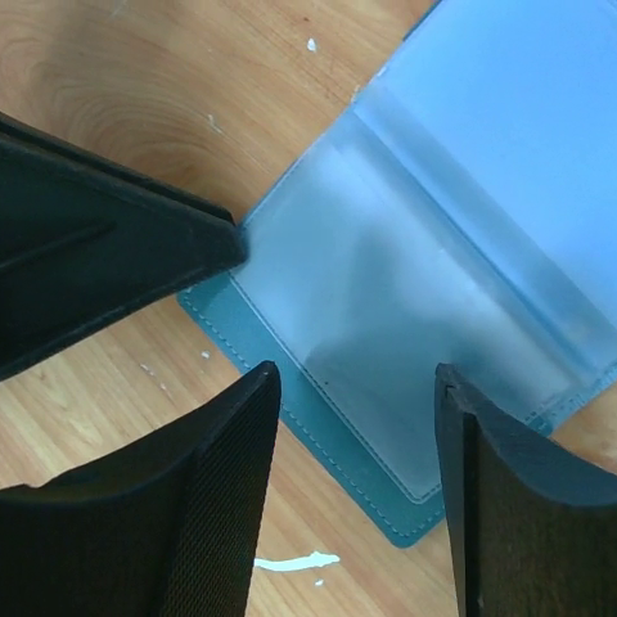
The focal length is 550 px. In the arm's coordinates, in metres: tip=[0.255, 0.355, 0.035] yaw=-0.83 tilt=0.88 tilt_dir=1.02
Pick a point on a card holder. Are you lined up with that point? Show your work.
Card holder: pixel (586, 151)
Where the gripper would land if lowered vertically: (375, 370)
Offset right in the picture ~ 0.058 m
Offset up in the picture ~ 0.058 m
Picture right, in the arm's axes = (cos(yaw), sin(yaw)) = (cos(-0.83), sin(-0.83)) = (0.675, -0.738)
Picture up, in the arm's axes = (-sin(yaw), cos(yaw)) = (0.738, 0.675)
Move = offset right * picture right + offset up * picture up = 0.058 * (0.675, -0.738) + 0.058 * (0.738, 0.675) = (0.082, -0.004) m
Goal = tip + move = (0.255, 0.355) + (0.082, -0.004) = (0.337, 0.351) m
Length of the move = sqrt(0.082**2 + (-0.004)**2) = 0.082 m
Lined up (within 0.02 m)? 0.082 >= 0.02, so no
